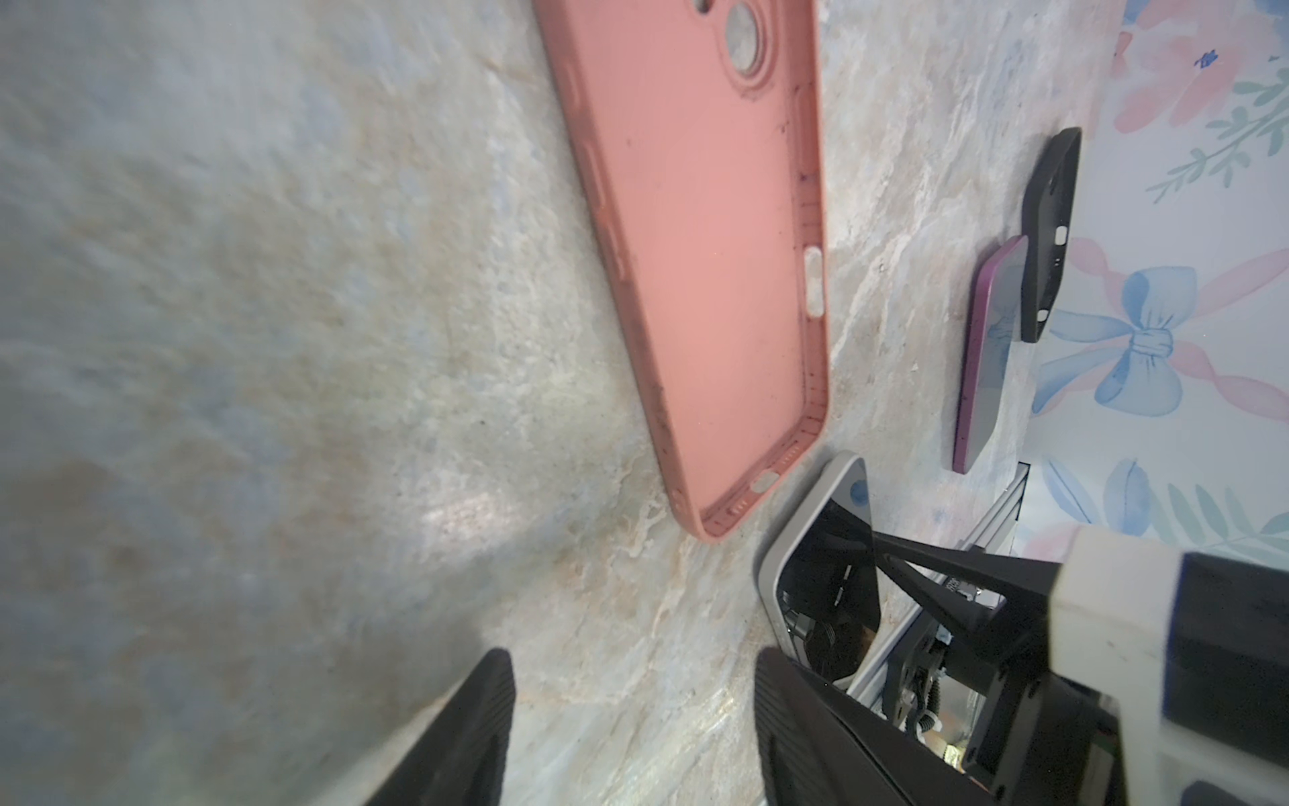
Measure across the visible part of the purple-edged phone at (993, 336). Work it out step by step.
Real size ≈ 14.6 cm
Opposite edges: (979, 454), (1004, 245)
Size in the image = √((1004 - 979)² + (454 - 245)²) = 210 px
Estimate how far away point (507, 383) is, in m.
0.092
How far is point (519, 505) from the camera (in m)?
0.099
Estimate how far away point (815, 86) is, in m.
0.127
